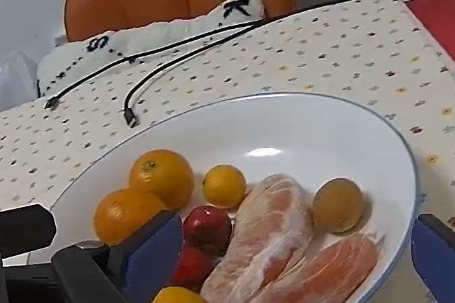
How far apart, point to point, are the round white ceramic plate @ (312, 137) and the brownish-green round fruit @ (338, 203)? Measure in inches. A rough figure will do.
3
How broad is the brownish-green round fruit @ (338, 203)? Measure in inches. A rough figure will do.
1
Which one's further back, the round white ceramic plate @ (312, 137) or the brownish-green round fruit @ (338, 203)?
round white ceramic plate
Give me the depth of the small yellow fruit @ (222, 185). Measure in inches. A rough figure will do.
11
